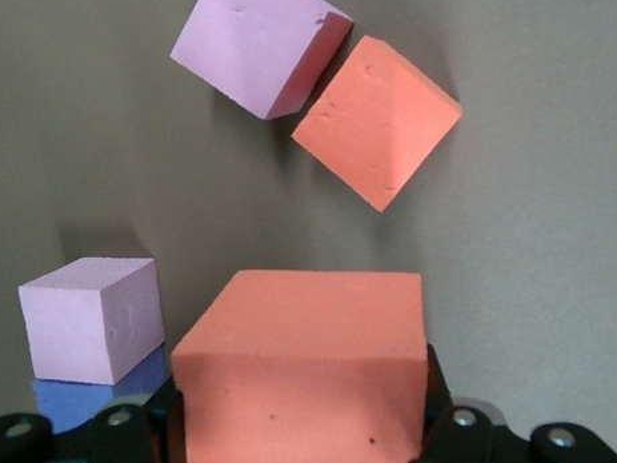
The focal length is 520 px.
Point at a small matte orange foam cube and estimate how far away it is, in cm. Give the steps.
Location: (303, 367)
Edge pixels: (179, 387), (425, 387)
Size in pixels = 425 − 179 = 246 px
True size ≈ 6.0 cm
Distance = focal length × true size ÷ size in pixels = 520 × 6.0 ÷ 246 = 12.7 cm
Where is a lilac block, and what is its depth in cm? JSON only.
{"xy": [260, 38], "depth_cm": 25.1}
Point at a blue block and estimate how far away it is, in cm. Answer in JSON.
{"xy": [68, 403], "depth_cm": 32.8}
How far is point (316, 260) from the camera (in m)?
0.334
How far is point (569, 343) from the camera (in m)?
0.311
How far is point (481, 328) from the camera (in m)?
0.320
